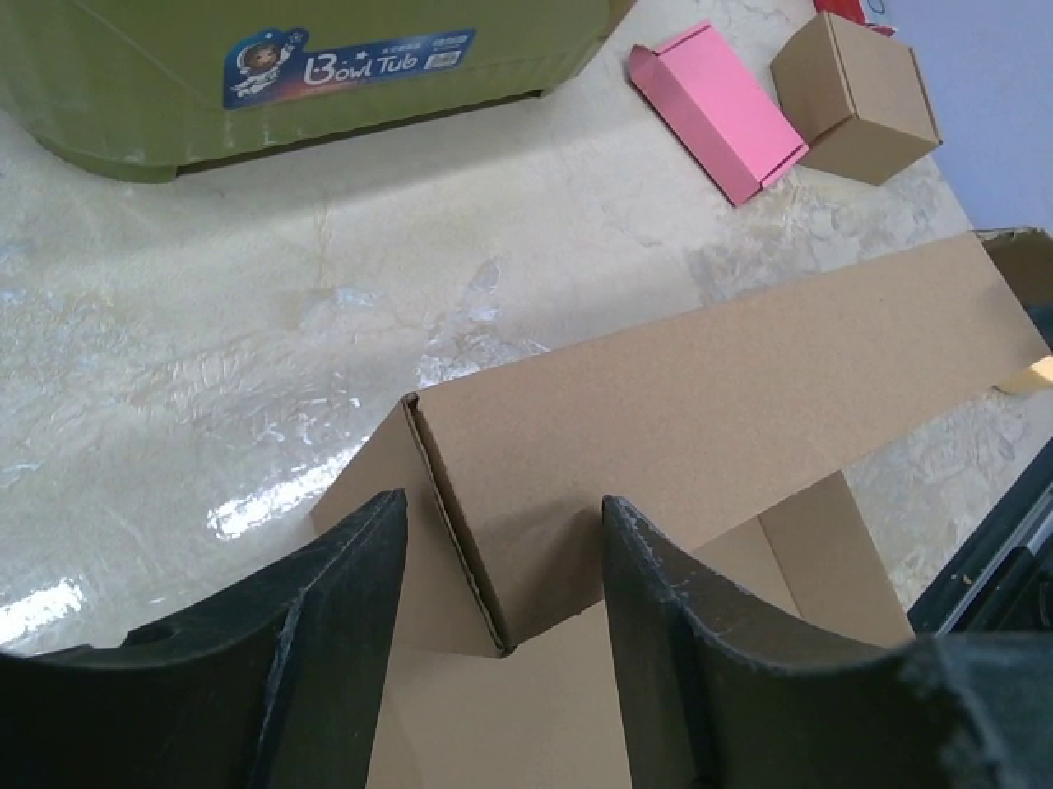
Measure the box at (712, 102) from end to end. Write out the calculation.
True size ≈ 12.8 cm
Opposite edges: (664, 44), (775, 178)
Apparent size = √((775 - 664)² + (178 - 44)²) = 174 px
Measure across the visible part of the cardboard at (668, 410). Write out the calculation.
True size ≈ 5.8 cm
Opposite edges: (631, 331), (726, 532)
Apparent size = √((726 - 631)² + (532 - 331)²) = 222 px
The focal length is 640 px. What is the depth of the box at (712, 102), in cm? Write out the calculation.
Depth = focal length · true size / apparent size = 640 · 12.8 / 174 = 47.1 cm
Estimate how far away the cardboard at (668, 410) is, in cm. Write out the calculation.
Depth = focal length · true size / apparent size = 640 · 5.8 / 222 = 16.7 cm
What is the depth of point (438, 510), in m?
0.14
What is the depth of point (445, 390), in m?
0.14
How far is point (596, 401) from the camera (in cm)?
16.0
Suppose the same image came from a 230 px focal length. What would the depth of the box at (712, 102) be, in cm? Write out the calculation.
Depth = focal length · true size / apparent size = 230 · 12.8 / 174 = 16.9 cm
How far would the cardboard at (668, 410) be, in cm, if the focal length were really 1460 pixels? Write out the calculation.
Depth = focal length · true size / apparent size = 1460 · 5.8 / 222 = 38.1 cm
